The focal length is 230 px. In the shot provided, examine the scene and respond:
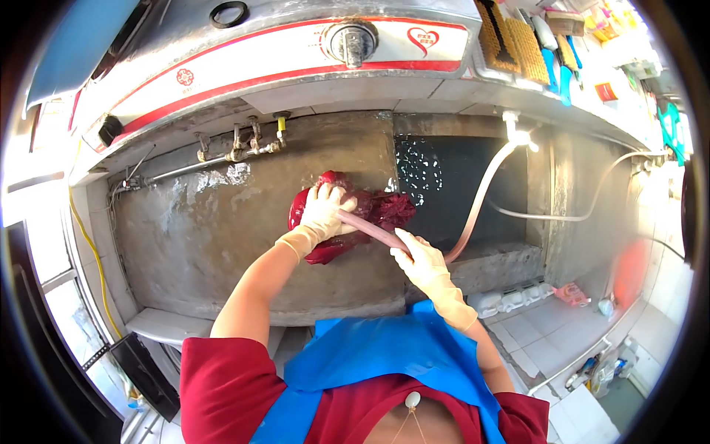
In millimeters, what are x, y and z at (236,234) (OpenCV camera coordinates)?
(-341, 64, 606)

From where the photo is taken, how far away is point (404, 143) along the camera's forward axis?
711 millimetres

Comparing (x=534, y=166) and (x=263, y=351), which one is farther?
(x=534, y=166)

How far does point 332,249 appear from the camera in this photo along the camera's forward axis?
0.571m

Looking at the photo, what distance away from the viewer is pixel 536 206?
703 millimetres

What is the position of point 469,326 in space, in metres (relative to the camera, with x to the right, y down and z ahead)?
(0.208, 0.203, 0.333)

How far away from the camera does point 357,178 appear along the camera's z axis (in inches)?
23.64

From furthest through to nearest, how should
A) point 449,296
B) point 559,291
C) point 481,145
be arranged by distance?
point 559,291 → point 481,145 → point 449,296

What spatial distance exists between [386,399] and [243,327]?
0.617 ft

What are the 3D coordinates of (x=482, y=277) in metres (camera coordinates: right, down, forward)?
(0.477, 0.238, 0.716)

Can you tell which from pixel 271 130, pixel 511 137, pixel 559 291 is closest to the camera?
pixel 511 137

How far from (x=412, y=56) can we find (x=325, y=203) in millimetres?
361

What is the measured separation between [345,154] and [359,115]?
0.109 m

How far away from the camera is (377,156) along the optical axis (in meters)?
0.585

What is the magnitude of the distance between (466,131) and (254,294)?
703mm

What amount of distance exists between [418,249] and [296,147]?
399mm

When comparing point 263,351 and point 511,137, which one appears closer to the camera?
point 263,351

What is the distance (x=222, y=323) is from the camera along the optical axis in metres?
0.233

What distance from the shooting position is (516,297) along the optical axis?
3.876 ft

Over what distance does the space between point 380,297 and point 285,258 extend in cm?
39.4

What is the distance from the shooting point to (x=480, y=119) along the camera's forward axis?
604 millimetres

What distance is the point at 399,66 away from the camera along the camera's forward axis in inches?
8.80

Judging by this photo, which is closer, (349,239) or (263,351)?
(263,351)
